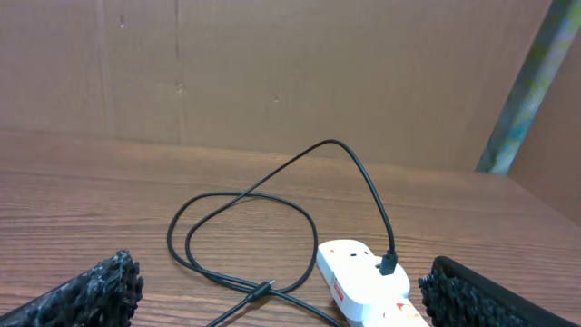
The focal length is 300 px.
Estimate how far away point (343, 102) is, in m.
0.595
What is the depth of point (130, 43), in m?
0.542
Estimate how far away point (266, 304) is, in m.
0.293
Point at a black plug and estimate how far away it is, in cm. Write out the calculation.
Position in the image: (388, 266)
Edge pixels: (385, 275), (392, 252)
Span in the image = √((392 − 385)² + (275 − 252)²) = 24 px
Physical span ≈ 2.2 cm
Distance from the camera = focal length × physical span / span in the image = 300 × 2.2 / 24 = 27.5 cm
